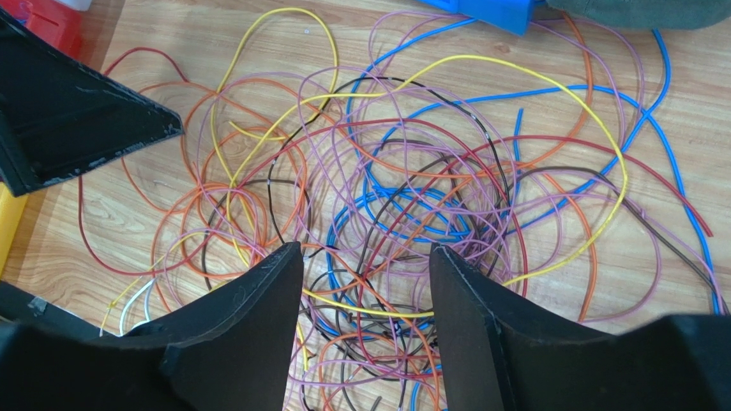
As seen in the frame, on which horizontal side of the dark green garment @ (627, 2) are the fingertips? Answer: left
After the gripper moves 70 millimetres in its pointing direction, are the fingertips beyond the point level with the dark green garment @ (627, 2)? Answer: nope
